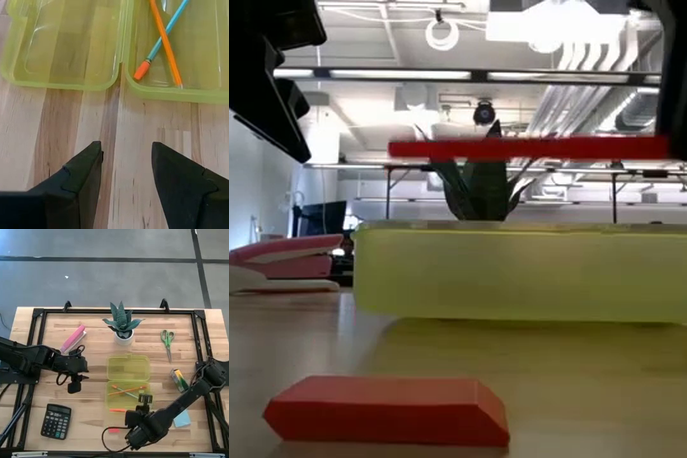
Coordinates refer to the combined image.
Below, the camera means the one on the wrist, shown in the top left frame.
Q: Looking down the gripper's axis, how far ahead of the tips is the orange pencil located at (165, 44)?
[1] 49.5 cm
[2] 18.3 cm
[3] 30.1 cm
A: [2]
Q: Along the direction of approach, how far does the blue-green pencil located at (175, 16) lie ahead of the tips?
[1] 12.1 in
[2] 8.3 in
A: [2]
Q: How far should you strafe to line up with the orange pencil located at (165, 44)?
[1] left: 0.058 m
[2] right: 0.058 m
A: [2]
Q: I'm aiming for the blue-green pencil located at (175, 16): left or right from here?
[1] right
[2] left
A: [1]
